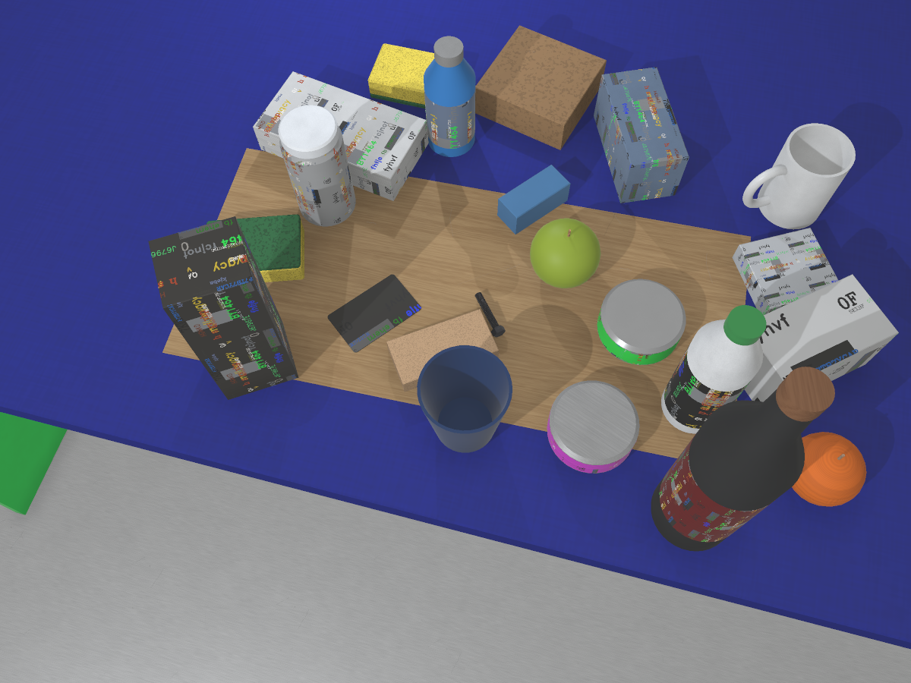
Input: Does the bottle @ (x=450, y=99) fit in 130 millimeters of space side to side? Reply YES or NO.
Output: YES.
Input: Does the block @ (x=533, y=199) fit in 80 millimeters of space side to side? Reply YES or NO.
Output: YES.
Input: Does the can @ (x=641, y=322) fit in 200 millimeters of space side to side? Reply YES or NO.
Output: YES.
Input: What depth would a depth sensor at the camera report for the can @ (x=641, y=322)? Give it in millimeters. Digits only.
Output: 828
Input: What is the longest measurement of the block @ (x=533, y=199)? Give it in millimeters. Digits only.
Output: 82
